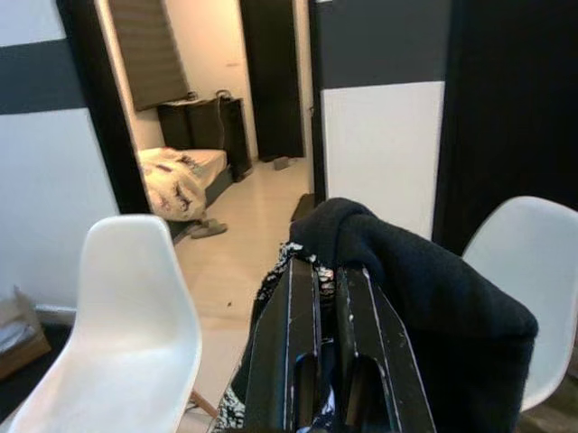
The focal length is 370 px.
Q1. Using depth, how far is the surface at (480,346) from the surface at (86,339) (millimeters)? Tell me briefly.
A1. Roughly 1124 millimeters in a straight line.

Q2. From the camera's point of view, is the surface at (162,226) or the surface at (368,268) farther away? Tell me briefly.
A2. Probably the surface at (162,226).

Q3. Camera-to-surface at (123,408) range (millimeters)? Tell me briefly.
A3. About 877 millimeters from the camera.

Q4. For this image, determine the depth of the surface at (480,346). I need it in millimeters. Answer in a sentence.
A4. It's 102 millimeters away.

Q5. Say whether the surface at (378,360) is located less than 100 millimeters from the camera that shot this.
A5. Yes

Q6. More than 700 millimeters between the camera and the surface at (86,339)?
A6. Yes

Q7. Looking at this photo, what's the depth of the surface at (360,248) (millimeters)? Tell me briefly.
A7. 98 millimeters from the camera.

